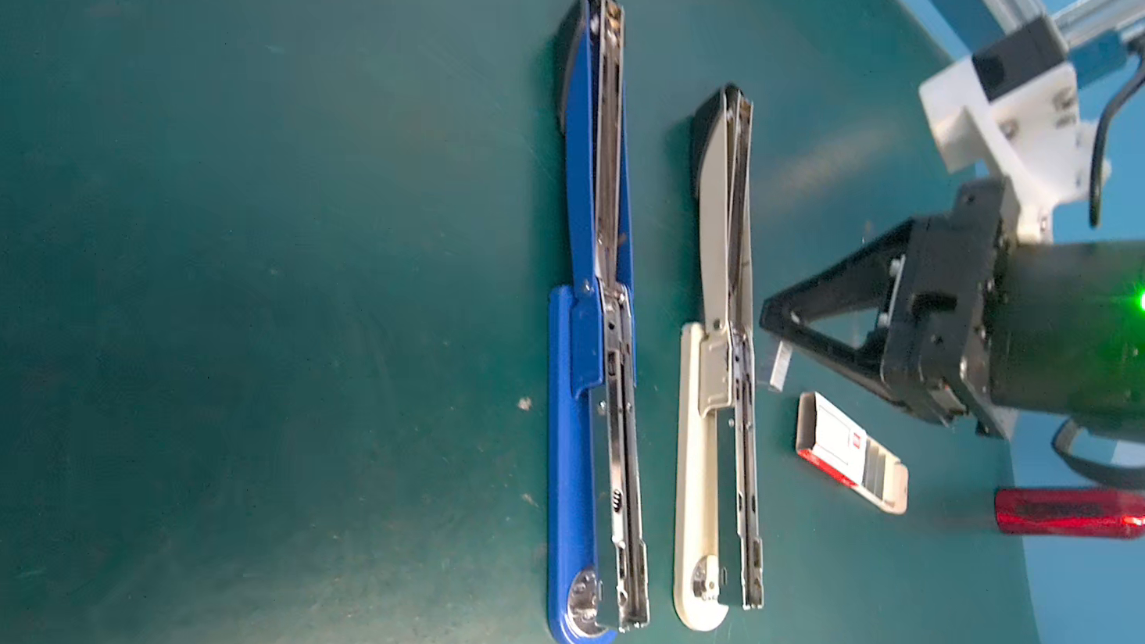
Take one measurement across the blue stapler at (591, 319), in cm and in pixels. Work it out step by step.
Actual span ≈ 3.6 cm
Opposite edges: (550, 322), (632, 318)
Apparent span = √((632 − 550)² + (322 − 318)²) = 82 px
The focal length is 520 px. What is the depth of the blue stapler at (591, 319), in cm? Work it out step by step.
Depth = focal length × actual span ÷ apparent span = 520 × 3.6 ÷ 82 = 22.8 cm
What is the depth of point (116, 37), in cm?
15.7
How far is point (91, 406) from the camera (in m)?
0.144
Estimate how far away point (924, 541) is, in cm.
43.6
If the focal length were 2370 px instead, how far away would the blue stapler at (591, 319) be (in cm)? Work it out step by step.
Depth = focal length × actual span ÷ apparent span = 2370 × 3.6 ÷ 82 = 104.0 cm
